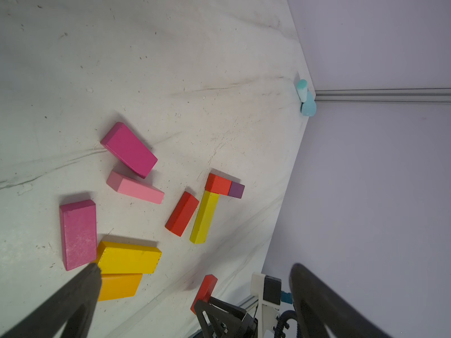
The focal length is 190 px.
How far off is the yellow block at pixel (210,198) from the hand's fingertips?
Around 0.243 metres, I'd say.
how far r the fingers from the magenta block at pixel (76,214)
Something like 0.144 metres.
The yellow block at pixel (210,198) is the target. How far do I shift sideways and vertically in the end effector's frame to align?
Move the gripper 0.023 metres right and 0.112 metres down.
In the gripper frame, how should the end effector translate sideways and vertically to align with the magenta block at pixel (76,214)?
Move 0.115 metres left and 0.031 metres down.
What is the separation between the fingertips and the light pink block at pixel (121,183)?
0.128 metres from the fingertips.
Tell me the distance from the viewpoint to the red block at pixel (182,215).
Roughly 0.291 metres from the viewpoint.
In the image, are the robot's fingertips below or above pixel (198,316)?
The robot's fingertips appear above pixel (198,316) in the image.
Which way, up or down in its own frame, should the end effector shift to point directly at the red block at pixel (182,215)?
For pointing at the red block at pixel (182,215), the required vertical shift in the end effector's frame is down.
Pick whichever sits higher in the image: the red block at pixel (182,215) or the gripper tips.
The red block at pixel (182,215) is higher in the image.
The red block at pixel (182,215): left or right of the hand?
The answer is left.
